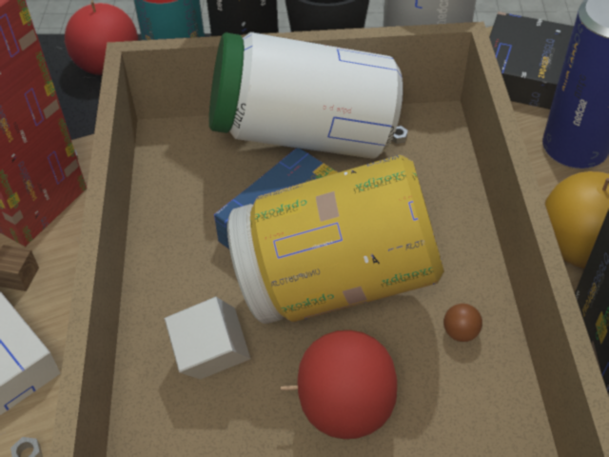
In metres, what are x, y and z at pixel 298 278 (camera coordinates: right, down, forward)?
(-0.004, 0.030, 0.493)

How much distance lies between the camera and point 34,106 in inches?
22.33

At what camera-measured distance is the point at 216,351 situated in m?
0.507

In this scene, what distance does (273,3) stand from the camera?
68.0cm

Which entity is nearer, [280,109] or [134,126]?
[280,109]

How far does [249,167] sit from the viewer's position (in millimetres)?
665

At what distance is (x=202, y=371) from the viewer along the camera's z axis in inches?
20.75

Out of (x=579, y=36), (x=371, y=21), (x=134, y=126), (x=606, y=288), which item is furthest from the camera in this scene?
(x=371, y=21)

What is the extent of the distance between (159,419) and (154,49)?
289mm

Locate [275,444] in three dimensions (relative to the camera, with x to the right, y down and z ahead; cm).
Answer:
(-1.8, 13.3, 51.3)

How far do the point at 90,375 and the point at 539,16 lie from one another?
185.9 cm

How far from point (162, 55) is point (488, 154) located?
0.265 meters

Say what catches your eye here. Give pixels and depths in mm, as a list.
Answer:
- block [17,268]: 581 mm

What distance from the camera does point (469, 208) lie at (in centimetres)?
63.2

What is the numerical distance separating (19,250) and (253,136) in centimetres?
18.6

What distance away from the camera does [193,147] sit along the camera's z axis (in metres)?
0.681

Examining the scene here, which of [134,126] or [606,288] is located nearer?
[606,288]

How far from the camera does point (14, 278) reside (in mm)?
584
